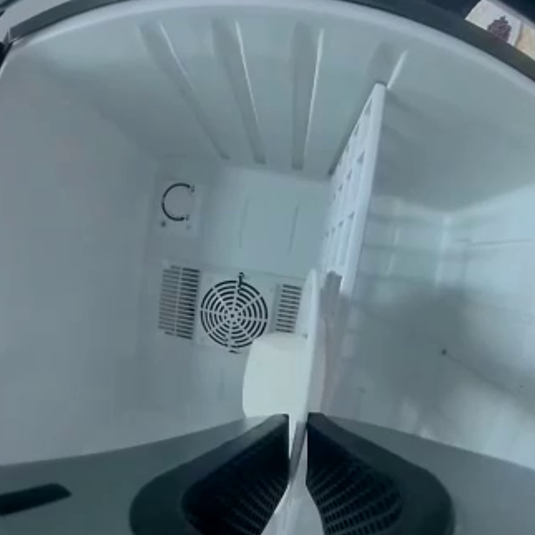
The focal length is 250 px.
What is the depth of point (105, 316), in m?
0.235
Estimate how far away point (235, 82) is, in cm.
12.7
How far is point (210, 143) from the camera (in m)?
0.217
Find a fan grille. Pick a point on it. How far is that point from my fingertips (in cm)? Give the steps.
Where the fingertips would meet: at (278, 413), depth ≈ 10.7 cm
Fan grille: at (235, 316), depth ≈ 28.5 cm
Forward = object depth - fingertip depth = 28.5 - 10.7 = 17.8 cm
Right of the fingertips ≈ -6.1 cm
Down from the fingertips ≈ -2.7 cm
Straight-line distance = √(forward² + right² + down²) = √(17.8² + (-6.1)² + (-2.7)²) = 19.0 cm
